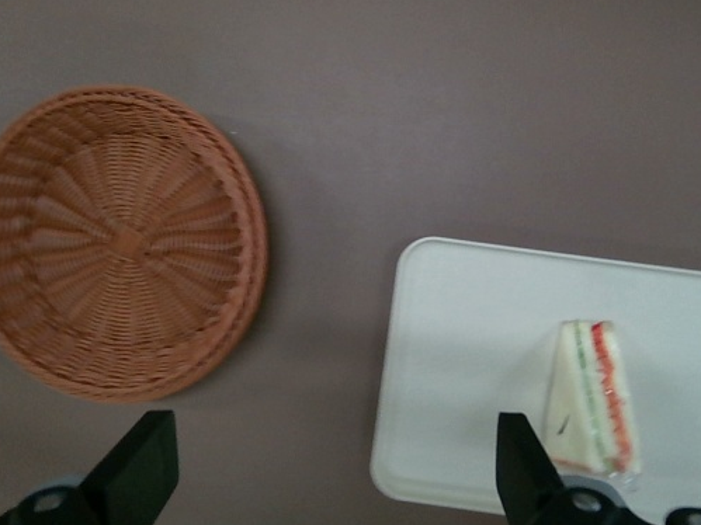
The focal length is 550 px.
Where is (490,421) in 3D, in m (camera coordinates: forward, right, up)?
(0.540, 0.140, -0.159)

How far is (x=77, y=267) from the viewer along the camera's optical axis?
56.0 cm

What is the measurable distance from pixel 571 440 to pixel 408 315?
0.187m

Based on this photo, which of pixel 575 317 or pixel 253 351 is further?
pixel 253 351

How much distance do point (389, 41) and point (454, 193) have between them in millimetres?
161

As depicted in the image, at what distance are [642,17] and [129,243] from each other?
1.791ft

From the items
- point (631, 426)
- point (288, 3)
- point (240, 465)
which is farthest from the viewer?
point (240, 465)

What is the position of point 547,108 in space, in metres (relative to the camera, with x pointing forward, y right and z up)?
(0.513, 0.191, 0.149)

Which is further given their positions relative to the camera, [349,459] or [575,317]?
[349,459]

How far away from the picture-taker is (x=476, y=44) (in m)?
0.516

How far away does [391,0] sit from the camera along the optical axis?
0.521 metres

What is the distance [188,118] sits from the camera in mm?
494

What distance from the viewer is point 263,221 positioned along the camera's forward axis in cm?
49.4

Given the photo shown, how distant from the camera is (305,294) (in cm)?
55.1

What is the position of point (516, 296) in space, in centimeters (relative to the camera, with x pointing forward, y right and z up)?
(52.8, 16.3, -3.4)

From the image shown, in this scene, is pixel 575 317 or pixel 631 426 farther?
pixel 575 317

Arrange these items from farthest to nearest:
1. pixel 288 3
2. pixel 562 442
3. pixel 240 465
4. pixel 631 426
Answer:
pixel 240 465
pixel 288 3
pixel 562 442
pixel 631 426

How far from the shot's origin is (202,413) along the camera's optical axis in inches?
22.46

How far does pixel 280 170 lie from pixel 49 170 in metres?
0.229

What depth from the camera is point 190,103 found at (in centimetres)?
54.8

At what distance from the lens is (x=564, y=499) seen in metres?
0.104

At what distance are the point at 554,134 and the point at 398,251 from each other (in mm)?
190

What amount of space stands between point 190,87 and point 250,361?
11.08 inches
